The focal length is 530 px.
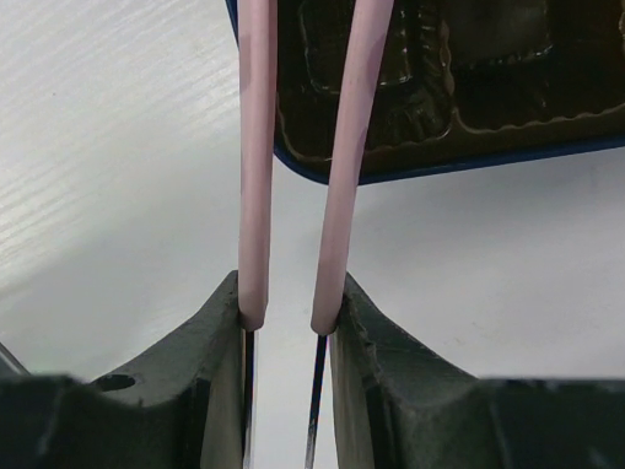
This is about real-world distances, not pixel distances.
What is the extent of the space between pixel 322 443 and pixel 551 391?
250 mm

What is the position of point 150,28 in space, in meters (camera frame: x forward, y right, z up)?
(0.173, -0.054, 0.068)

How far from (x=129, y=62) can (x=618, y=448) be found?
0.597 ft

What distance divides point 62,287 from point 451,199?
0.546 ft

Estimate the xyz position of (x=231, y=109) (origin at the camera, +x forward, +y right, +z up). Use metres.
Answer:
(0.185, -0.029, 0.044)

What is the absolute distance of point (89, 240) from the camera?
0.703 feet

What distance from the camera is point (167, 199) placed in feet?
0.667

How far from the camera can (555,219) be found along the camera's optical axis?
0.654ft

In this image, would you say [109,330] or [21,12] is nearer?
[21,12]

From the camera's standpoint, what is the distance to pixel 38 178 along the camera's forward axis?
0.662 feet

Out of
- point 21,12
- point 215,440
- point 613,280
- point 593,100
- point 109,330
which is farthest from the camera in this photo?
point 109,330

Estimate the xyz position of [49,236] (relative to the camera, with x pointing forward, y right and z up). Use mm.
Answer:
(214, -108, -1)

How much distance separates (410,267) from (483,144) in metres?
0.084

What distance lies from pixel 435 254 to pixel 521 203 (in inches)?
1.45

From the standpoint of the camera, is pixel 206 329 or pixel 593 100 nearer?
pixel 206 329

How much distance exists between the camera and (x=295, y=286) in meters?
0.220

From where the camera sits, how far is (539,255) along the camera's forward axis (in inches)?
8.15

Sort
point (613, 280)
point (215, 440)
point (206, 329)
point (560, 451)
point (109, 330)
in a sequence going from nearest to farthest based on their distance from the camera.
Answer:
point (560, 451) < point (215, 440) < point (206, 329) < point (613, 280) < point (109, 330)

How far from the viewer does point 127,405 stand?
1.64 inches

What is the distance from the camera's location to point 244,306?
0.114 meters

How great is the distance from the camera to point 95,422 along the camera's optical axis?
0.041 metres

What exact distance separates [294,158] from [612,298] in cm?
15.4

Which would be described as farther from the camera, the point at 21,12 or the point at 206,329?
the point at 21,12
